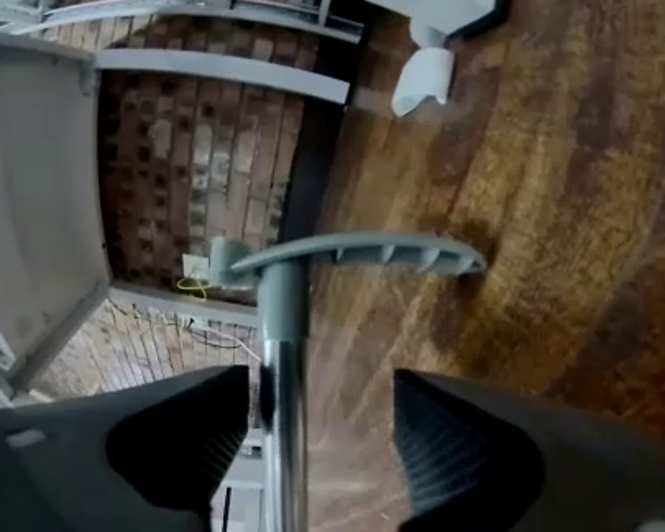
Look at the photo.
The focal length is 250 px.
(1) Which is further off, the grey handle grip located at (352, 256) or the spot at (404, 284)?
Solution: The spot at (404, 284).
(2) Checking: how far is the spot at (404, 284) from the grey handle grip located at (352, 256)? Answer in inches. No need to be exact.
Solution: 4 inches.
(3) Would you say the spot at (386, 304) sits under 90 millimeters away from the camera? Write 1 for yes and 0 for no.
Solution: 0
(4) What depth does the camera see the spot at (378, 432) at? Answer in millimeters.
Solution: 186 millimeters.
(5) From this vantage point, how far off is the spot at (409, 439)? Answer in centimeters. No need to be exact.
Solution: 8 centimeters.
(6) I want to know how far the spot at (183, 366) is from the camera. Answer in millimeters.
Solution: 1027 millimeters.
